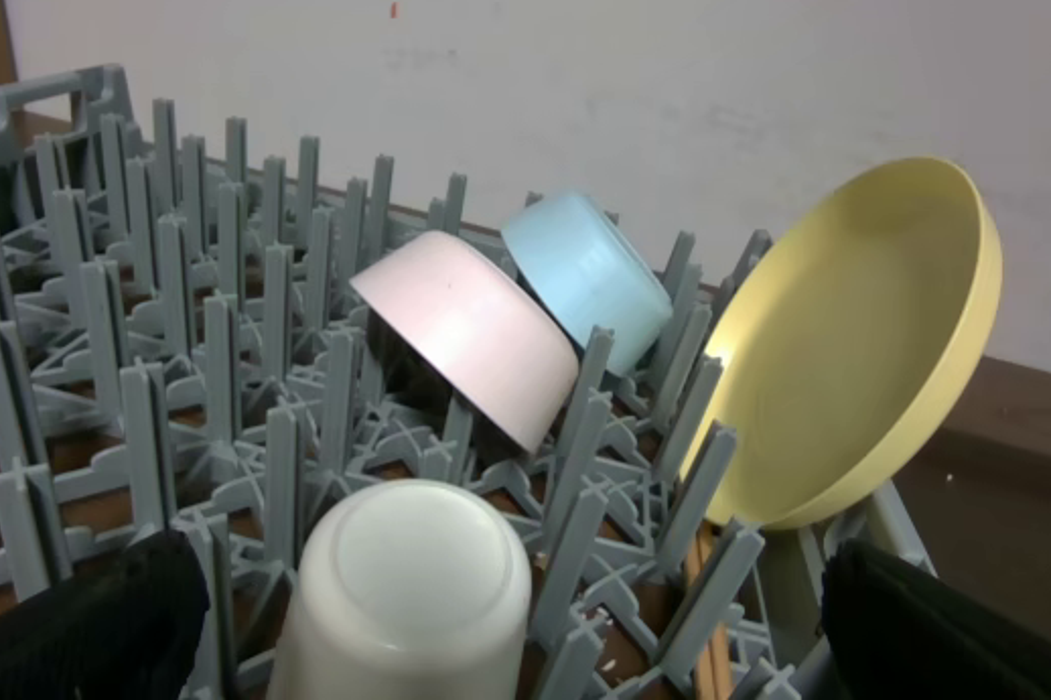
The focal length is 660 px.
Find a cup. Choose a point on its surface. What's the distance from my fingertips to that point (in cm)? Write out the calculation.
Where the fingertips would meet: pixel (507, 569), depth ≈ 9.5 cm
Cup: pixel (402, 591), depth ≈ 15.4 cm
Forward = object depth − fingertip depth = 15.4 − 9.5 = 5.9 cm
Right of the fingertips ≈ -2.5 cm
Down from the fingertips ≈ 2.6 cm
Total distance = √(forward² + right² + down²) = √(5.9² + (-2.5)² + 2.6²) = 6.9 cm
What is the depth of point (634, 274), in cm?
35.8
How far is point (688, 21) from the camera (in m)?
0.514
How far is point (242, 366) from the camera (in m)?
0.355
